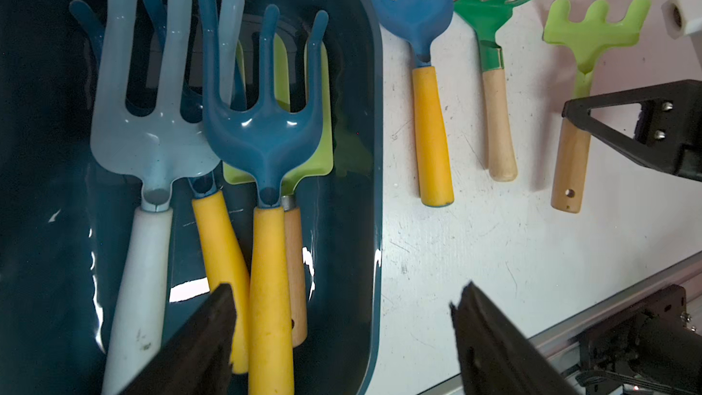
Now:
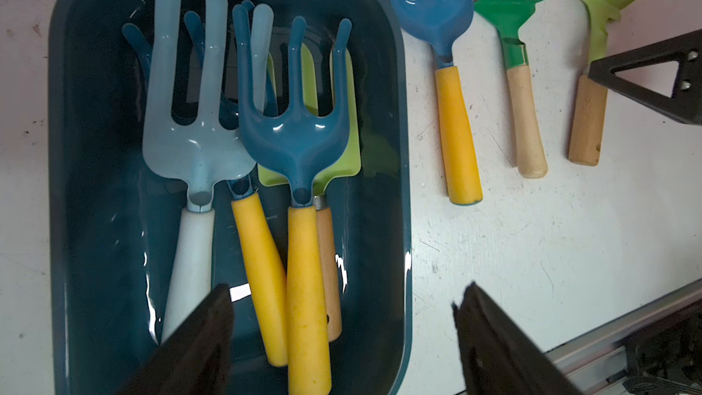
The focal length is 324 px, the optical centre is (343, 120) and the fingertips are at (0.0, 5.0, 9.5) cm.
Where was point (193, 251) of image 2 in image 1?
[147, 253]
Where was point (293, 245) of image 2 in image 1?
[258, 247]
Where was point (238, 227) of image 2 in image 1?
[199, 227]
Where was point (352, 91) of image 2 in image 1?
[326, 87]
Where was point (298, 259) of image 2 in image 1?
[263, 263]
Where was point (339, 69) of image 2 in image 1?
[314, 63]
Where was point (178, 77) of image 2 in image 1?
[134, 64]
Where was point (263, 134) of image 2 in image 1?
[229, 130]
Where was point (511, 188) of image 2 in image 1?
[482, 190]
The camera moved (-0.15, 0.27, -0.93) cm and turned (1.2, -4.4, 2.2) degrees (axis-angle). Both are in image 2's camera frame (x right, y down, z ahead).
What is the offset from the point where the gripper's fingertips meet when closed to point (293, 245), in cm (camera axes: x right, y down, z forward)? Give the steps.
Same point in image 1: (258, 247)
Lens distortion: small, but non-square pixels can throw off triangulation
Depth ≈ 19.6 cm
Right of the camera ≈ -3.0 cm
Down from the camera ≈ 7.1 cm
From the fingertips = (right, down, depth) − fingertips = (-3.0, 7.1, 19.6) − (0.0, 5.0, 9.5) = (-3.0, 2.1, 10.1) cm
Between the fingers? no
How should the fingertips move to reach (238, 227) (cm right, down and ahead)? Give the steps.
Same point in image 1: (199, 227)
Lens distortion: small
With the camera's turn undone = (199, 227) rotated by (-1.2, 4.4, -2.2) degrees = (231, 236)
Disparity in y = 236 − 227 = 9 px, too small to triangulate
Depth ≈ 20.4 cm
Right of the camera ≈ -6.6 cm
Down from the camera ≈ 6.3 cm
From the fingertips = (right, down, depth) − fingertips = (-6.6, 6.3, 20.4) − (0.0, 5.0, 9.5) = (-6.6, 1.3, 10.9) cm
Between the fingers? no
